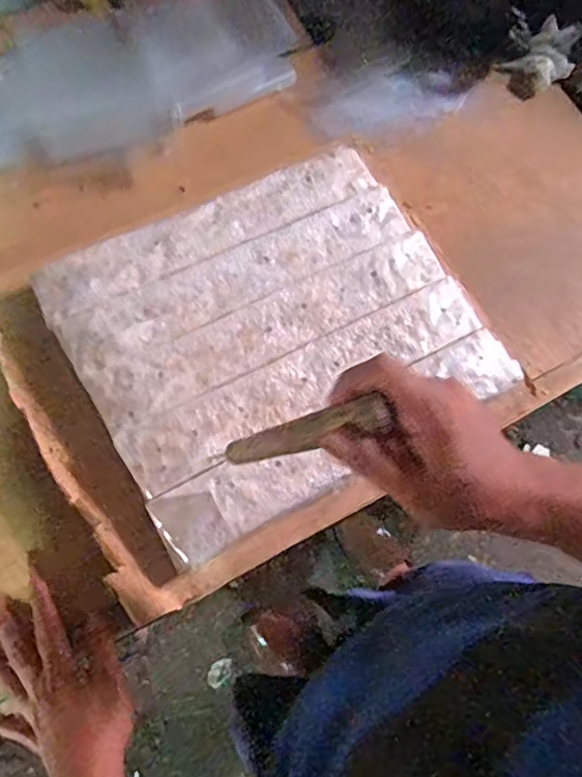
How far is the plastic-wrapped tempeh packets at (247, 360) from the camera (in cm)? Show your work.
Endpoints: (104, 425), (430, 248)
Actual size ≈ 36.6 cm
Size in pixels = sqrt((430 - 104)^2 + (425 - 248)^2) = 371 px
Focal length ≈ 590 px
Distance = focal length * actual size / size in pixels = 590 * 36.6 / 371 = 58.2 cm
